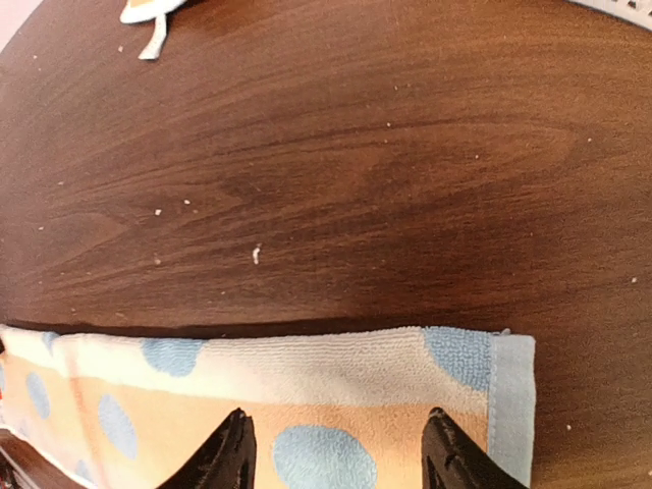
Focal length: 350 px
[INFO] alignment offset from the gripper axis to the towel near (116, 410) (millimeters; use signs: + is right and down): (-128, 68)
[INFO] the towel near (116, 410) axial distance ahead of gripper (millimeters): 44
